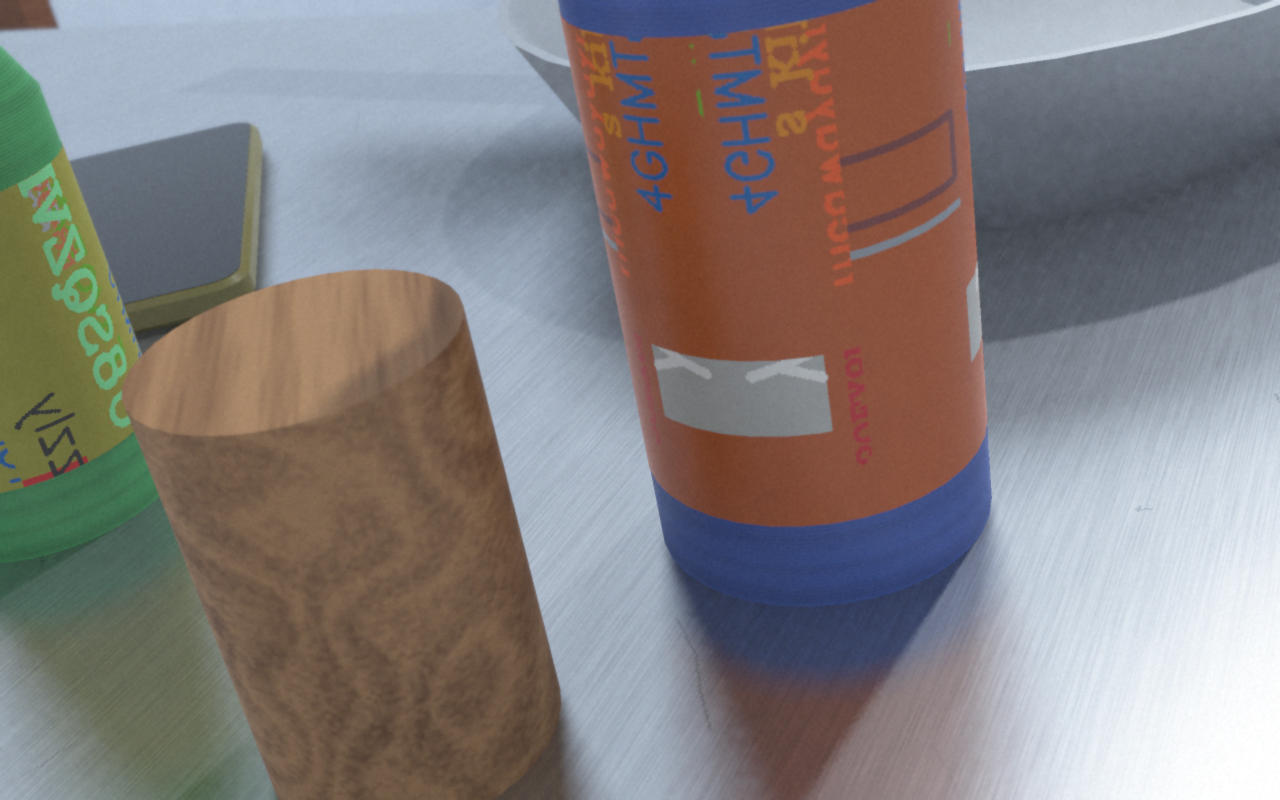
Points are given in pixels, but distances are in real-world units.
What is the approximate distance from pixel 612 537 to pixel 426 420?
0.262ft

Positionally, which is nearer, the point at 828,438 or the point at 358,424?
the point at 358,424

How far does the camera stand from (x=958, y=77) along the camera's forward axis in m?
0.202

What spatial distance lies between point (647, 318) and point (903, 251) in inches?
1.49

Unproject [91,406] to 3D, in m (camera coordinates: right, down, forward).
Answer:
(-0.101, 0.001, 0.273)

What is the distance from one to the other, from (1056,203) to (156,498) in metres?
0.200

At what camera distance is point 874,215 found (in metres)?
0.196

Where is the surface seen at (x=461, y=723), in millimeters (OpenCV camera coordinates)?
(-23, 42, 194)

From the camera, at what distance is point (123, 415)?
0.919 ft

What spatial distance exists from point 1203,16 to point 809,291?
0.279 m

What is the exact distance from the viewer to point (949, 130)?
20.1 cm

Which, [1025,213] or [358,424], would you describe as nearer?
[358,424]

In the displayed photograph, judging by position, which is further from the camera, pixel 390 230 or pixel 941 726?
pixel 390 230

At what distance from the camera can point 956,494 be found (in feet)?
0.738

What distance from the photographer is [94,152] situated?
509 millimetres

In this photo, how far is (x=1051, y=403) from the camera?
264 mm

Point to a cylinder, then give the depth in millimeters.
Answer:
(352, 536), 176 millimeters

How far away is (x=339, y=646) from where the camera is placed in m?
0.183
